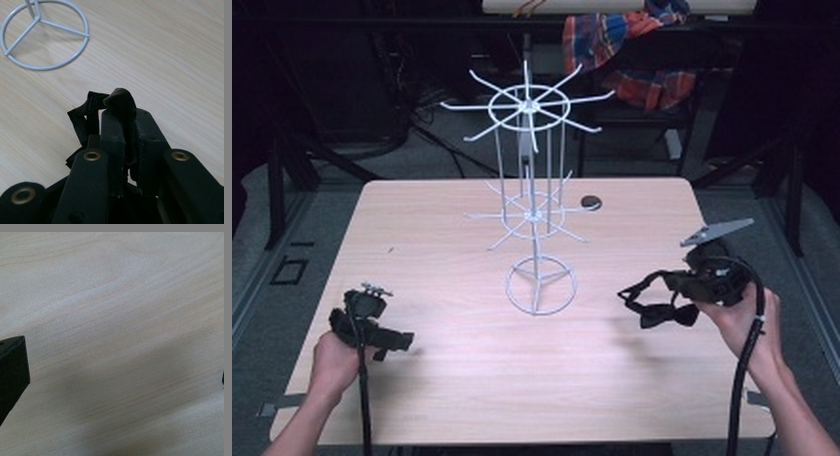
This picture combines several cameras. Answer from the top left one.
Work out how far point (28, 163) is from the camera's viewpoint. Roughly is fine.
25 centimeters
I'd like to know which is nearer the camera: the dark strap seen at (121, 105) or point (23, 68).
the dark strap seen at (121, 105)
which one is more distant point (48, 160) or point (200, 26)
point (200, 26)
By what amount is point (20, 100) deeper than point (109, 135)? Roughly is fine.
19 centimeters
Find the depth of point (46, 79). Roughly is fine.
28 centimeters
How much is the distance from the dark strap seen at (121, 105) to point (46, 79)? Roughly is fine.
21 centimeters
